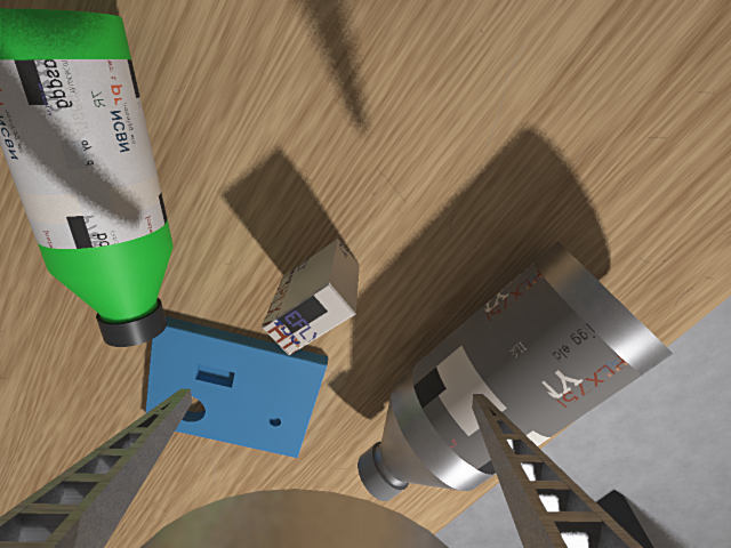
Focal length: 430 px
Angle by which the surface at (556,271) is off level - 79 deg
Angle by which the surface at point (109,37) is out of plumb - 11 deg
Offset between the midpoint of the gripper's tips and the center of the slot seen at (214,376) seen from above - 10 cm
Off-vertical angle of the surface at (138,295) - 35 deg
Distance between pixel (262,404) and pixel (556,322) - 18 cm
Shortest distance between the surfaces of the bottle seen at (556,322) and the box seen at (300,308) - 5 cm
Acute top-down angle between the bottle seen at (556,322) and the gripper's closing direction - 50 deg
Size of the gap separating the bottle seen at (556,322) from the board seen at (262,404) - 4 cm
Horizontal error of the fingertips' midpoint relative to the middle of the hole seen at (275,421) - 11 cm
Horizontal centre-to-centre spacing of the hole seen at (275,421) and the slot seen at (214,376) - 5 cm
